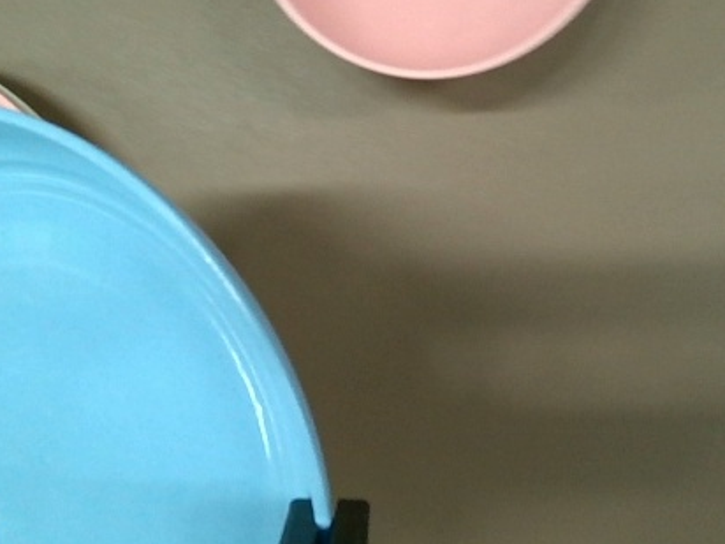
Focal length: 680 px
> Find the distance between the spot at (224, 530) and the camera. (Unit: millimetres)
166
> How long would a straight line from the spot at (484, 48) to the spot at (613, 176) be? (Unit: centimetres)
8.3
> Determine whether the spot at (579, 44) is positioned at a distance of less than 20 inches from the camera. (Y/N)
Y
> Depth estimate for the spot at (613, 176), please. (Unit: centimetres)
28.9
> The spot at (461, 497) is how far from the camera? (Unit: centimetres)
31.7
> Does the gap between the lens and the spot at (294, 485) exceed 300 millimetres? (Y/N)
N
